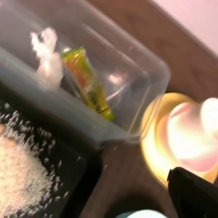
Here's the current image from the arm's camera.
Relative to the jaws and in their own frame, the tissue at 47,54 is five centimetres to the left, two centimetres up and twenty-three centimetres forward.
